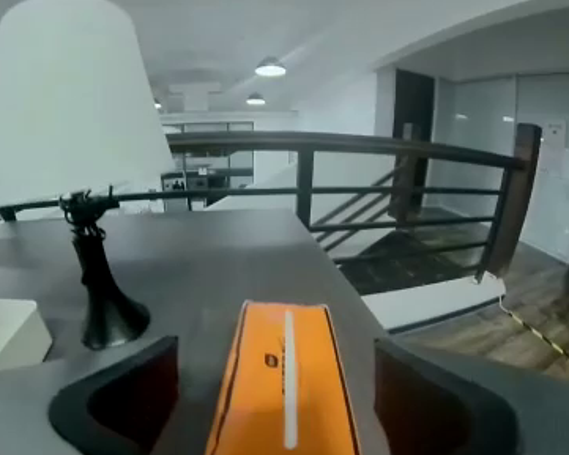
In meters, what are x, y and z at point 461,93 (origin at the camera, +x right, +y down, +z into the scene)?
(3.126, -2.351, 3.388)

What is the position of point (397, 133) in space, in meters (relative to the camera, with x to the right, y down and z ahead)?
(1.910, -1.582, 3.690)

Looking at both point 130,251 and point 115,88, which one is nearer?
point 115,88

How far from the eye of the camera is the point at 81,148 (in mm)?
129

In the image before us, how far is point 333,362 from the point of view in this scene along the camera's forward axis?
16.5cm

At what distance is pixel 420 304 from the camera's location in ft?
4.665

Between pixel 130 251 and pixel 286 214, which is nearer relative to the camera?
pixel 130 251

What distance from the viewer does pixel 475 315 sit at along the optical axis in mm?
1396

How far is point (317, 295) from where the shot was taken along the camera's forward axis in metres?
0.363

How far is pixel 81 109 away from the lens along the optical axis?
0.127 metres

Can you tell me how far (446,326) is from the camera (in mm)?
1332

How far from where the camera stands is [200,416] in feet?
0.573

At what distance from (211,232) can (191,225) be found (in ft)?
0.316

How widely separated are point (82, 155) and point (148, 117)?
0.075 meters

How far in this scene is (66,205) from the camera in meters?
0.188

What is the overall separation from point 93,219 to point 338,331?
1.038ft

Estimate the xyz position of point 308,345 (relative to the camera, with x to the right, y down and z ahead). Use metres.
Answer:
(0.019, 0.094, 0.179)

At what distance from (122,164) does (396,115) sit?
4321 mm

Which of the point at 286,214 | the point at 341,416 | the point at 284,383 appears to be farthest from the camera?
the point at 286,214

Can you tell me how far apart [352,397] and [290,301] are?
0.547 feet

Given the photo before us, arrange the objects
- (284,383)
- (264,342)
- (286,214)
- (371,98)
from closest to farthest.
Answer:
(284,383) → (264,342) → (286,214) → (371,98)

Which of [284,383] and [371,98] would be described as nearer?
[284,383]

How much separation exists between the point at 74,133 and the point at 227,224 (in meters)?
0.566
